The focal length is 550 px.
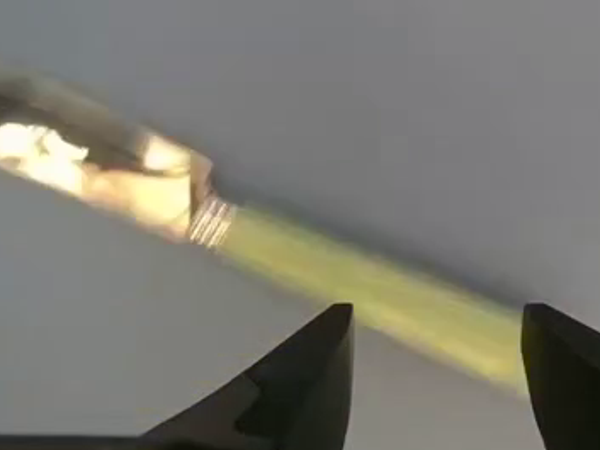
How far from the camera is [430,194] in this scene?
14.6cm

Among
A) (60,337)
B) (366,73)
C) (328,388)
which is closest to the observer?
(328,388)

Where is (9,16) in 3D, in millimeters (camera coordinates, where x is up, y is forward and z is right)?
(49, 140, -67)

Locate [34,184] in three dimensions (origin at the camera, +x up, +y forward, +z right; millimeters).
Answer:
(11, 154, -68)

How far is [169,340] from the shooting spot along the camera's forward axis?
169 millimetres

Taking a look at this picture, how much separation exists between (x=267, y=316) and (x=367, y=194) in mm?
47

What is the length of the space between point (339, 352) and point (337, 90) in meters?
0.08

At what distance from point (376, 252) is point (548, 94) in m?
0.06

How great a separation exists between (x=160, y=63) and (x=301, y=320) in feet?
0.26

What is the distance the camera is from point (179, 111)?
14.4 cm

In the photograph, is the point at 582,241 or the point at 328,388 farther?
the point at 582,241

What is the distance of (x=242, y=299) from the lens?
162 millimetres

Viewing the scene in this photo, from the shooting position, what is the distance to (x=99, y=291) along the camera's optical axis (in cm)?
16.5

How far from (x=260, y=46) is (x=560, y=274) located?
0.10 metres

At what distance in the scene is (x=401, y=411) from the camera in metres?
0.17

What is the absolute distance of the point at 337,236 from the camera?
15.3cm

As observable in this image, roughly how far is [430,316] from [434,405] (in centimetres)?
4.0

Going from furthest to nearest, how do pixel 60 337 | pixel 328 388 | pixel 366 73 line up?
pixel 60 337 > pixel 366 73 > pixel 328 388

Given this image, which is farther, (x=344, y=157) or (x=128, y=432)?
(x=128, y=432)

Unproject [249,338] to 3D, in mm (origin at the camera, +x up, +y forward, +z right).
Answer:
(-34, 167, -14)

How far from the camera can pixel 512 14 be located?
0.421 ft

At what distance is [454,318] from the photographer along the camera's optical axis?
0.15m

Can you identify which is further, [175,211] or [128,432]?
[128,432]
